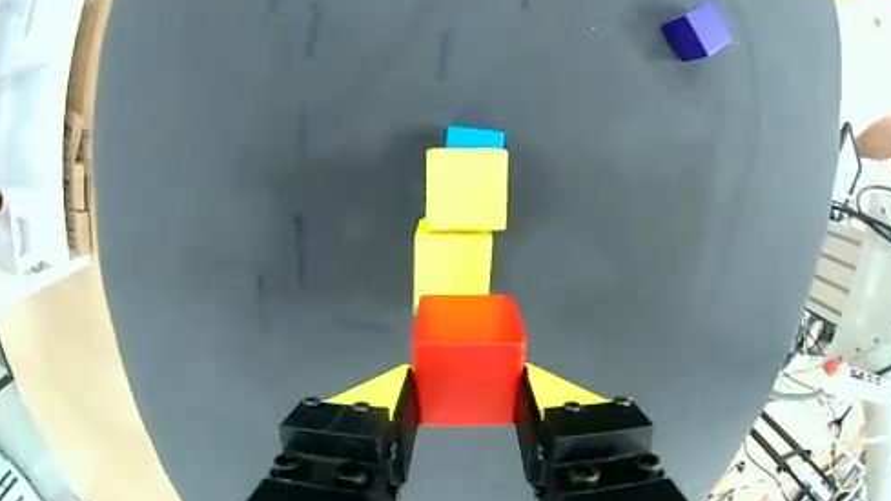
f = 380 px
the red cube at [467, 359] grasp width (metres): 0.031
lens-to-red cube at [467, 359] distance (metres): 0.100
